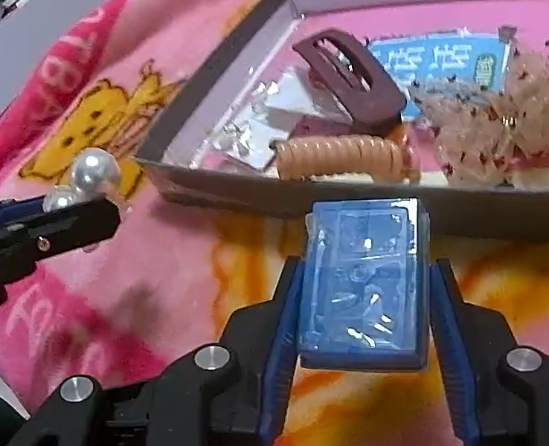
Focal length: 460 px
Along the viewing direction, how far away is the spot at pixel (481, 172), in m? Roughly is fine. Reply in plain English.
It's about 0.17 metres away.
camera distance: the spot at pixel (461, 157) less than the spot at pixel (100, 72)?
Yes
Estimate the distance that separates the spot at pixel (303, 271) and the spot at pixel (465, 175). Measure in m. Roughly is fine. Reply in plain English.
0.10 metres or so.
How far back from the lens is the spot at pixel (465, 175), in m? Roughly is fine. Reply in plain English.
That's 0.17 metres.
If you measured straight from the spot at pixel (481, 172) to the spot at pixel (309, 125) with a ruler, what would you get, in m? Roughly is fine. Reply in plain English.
0.13 metres or so.
